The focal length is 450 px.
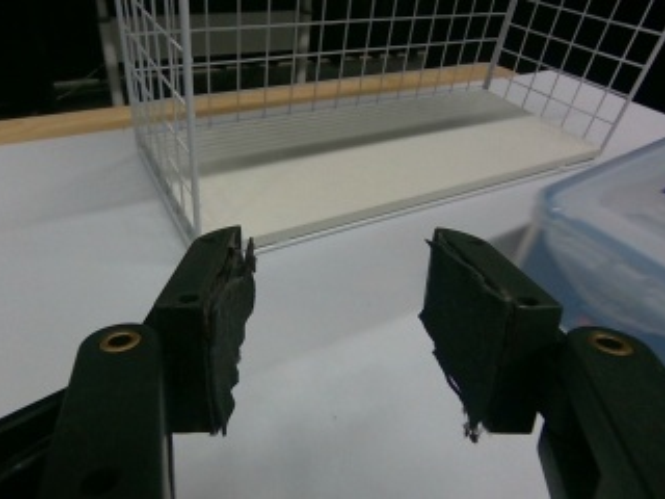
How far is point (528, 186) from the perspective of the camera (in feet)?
1.312

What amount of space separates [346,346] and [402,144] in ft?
0.721

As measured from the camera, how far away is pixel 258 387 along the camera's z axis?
0.214 metres

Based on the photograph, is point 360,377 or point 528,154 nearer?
point 360,377

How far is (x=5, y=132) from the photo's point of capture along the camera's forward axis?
0.401 metres

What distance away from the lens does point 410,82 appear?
2.010 feet

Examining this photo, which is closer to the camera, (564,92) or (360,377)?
(360,377)

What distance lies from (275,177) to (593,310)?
21.6cm

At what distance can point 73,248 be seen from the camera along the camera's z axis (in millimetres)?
267

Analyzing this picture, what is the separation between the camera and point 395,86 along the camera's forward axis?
58.9 centimetres

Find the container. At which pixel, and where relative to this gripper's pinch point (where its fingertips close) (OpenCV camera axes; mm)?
(645, 240), offset (150, -7, 118)

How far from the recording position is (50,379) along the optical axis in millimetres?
200

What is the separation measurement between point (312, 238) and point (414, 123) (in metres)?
0.195

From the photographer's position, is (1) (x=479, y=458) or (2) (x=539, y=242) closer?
(1) (x=479, y=458)

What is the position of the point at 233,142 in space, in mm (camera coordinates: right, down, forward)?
(-81, -88, 365)

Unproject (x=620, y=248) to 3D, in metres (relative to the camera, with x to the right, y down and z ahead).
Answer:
(0.135, 0.000, 0.223)

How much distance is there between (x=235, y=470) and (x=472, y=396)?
0.433ft

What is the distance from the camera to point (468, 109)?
481 mm
